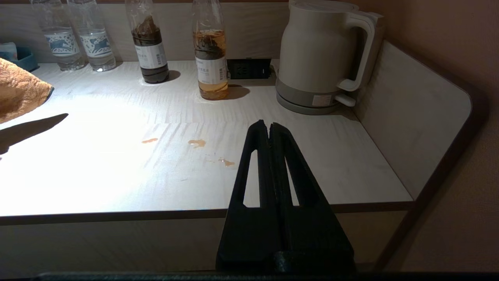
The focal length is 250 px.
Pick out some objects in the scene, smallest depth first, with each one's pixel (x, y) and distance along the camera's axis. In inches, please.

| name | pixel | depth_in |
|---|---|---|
| orange cloth | [21, 92] | 16.4 |
| beige electric kettle | [317, 69] | 17.2 |
| bottle of amber liquid | [209, 34] | 18.1 |
| bottle of dark liquid | [150, 50] | 21.7 |
| clear plastic water bottle | [88, 21] | 23.2 |
| clear plastic water bottle | [54, 24] | 23.7 |
| black power outlet | [248, 68] | 24.2 |

